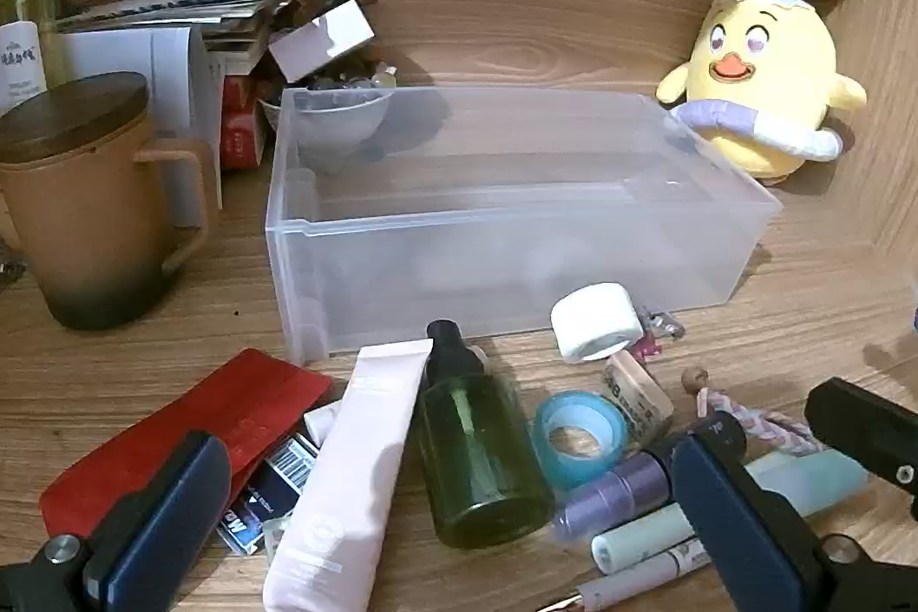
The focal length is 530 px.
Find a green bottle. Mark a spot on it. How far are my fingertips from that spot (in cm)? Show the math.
Where the fingertips would meet: pixel (450, 422), depth ≈ 13.1 cm
Green bottle: pixel (488, 491), depth ≈ 15.6 cm
Ahead = object depth − fingertip depth = 15.6 − 13.1 = 2.5 cm
Right of the fingertips ≈ 1.1 cm
Down from the fingertips ≈ 3.0 cm
Total distance = √(ahead² + right² + down²) = √(2.5² + 1.1² + 3.0²) = 4.1 cm
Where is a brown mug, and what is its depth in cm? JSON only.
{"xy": [78, 154], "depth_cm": 18.3}
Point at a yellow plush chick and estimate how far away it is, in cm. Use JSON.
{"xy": [763, 53], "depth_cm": 36.0}
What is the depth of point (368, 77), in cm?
38.7
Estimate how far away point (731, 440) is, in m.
0.19
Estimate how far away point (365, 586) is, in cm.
14.4
